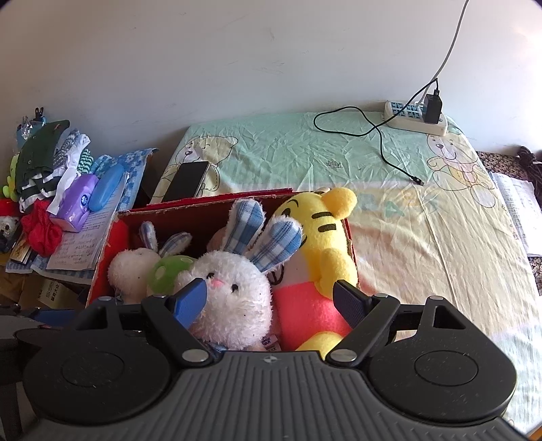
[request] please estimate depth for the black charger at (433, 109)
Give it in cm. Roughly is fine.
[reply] 46 cm
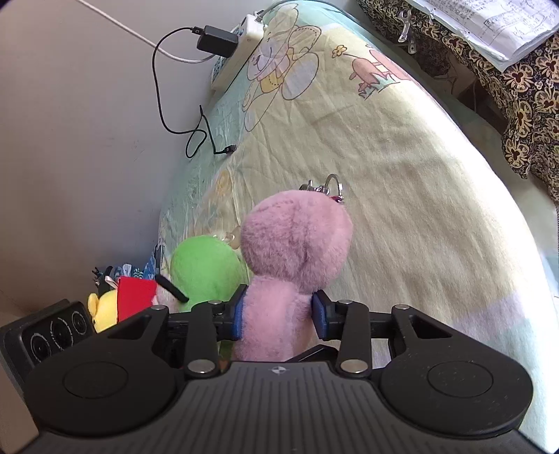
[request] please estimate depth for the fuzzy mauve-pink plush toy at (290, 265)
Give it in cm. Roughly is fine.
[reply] 12 cm
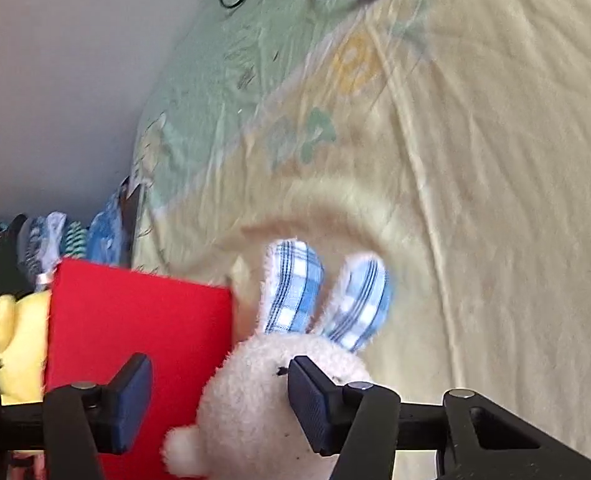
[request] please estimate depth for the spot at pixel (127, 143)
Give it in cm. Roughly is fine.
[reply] 84 cm
